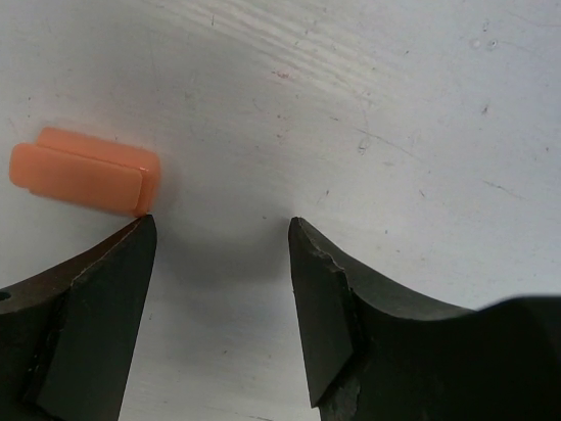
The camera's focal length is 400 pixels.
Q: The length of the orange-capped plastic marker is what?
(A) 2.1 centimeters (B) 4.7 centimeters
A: B
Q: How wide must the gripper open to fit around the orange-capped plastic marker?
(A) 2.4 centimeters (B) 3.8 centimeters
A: A
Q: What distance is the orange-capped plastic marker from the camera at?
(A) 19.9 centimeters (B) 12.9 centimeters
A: B
